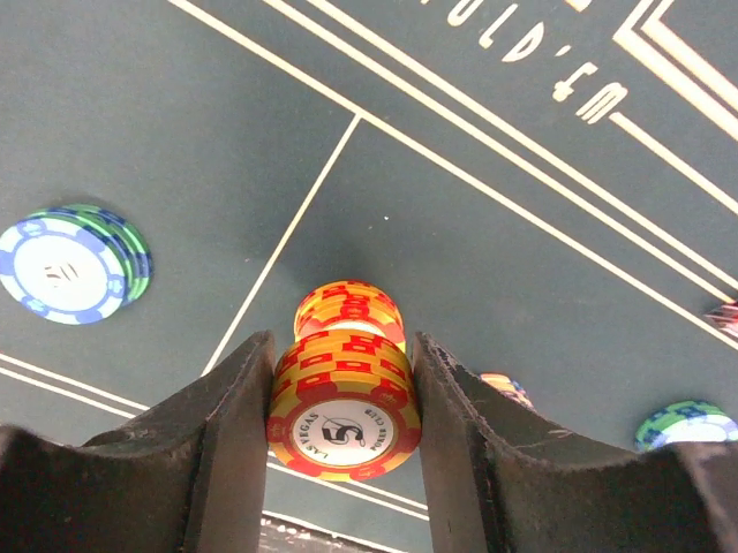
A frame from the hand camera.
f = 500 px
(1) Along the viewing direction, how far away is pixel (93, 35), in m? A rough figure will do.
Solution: ~0.14 m.
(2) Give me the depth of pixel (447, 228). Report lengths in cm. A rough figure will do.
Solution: ~17 cm.
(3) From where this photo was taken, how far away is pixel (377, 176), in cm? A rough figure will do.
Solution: ~16 cm.
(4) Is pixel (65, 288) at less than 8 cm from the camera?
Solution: No.
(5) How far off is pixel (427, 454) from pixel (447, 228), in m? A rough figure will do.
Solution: ~0.08 m.
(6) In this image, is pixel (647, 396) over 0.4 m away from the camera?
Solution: No.
